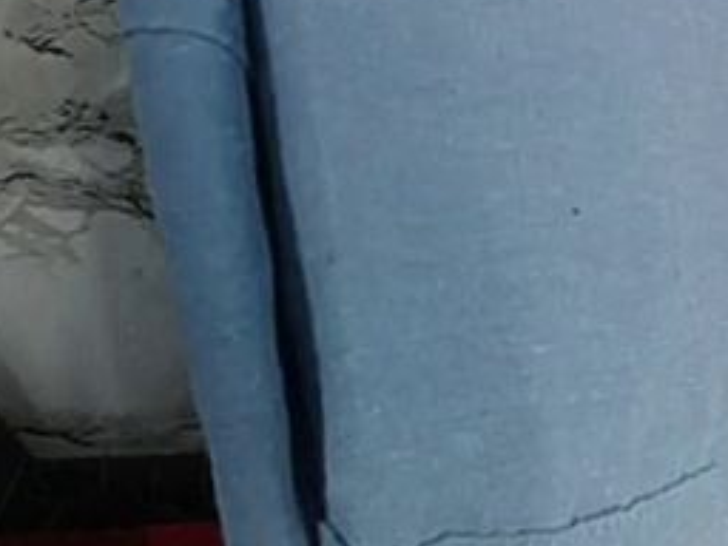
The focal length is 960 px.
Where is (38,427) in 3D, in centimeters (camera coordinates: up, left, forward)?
(-3.8, 7.8, 22.0)

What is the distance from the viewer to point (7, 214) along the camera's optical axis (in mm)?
212

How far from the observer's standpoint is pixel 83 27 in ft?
0.687

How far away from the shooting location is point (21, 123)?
21.0cm

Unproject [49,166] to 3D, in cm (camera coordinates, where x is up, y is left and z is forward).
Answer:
(2.4, 7.3, 21.2)

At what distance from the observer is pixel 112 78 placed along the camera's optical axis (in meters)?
0.212

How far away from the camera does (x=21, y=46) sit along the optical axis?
0.208m

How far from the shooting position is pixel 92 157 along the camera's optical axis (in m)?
0.214

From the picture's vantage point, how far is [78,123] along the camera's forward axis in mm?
212

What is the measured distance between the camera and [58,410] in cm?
22.0

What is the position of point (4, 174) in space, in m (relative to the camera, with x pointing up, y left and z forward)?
(0.022, 0.083, 0.211)

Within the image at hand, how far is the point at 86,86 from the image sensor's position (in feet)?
0.693
